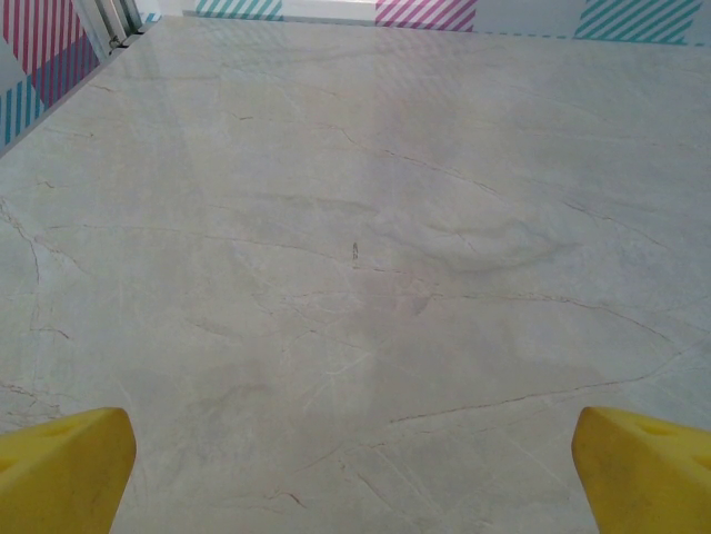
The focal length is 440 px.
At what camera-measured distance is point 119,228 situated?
0.22 m

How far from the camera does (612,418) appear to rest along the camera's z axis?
8.3 centimetres

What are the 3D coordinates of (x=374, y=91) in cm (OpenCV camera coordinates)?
(1.8, -12.3, 30.3)

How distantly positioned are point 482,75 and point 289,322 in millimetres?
245

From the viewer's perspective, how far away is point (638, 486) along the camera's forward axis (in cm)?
7.3

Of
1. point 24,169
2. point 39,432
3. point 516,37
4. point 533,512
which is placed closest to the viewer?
point 39,432

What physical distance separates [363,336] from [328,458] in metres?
0.05

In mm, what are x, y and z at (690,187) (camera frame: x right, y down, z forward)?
(184, -44, 233)

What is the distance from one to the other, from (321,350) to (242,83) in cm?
22.6

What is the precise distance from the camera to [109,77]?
322mm

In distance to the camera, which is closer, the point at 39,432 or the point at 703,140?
the point at 39,432

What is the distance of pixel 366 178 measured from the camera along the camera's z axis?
0.24 meters

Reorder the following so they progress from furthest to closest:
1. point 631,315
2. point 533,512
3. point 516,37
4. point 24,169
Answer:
1. point 516,37
2. point 24,169
3. point 631,315
4. point 533,512

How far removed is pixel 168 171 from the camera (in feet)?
0.81

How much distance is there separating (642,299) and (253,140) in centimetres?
22.1

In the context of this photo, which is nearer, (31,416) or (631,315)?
(31,416)

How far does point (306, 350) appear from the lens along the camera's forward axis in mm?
172

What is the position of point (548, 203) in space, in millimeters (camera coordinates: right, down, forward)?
(104, -34, 227)

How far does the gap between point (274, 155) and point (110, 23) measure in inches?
11.55

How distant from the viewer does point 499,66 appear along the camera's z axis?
0.33m

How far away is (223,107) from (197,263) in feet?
0.46

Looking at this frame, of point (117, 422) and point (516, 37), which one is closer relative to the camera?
point (117, 422)

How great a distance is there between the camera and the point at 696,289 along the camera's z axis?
0.19 m
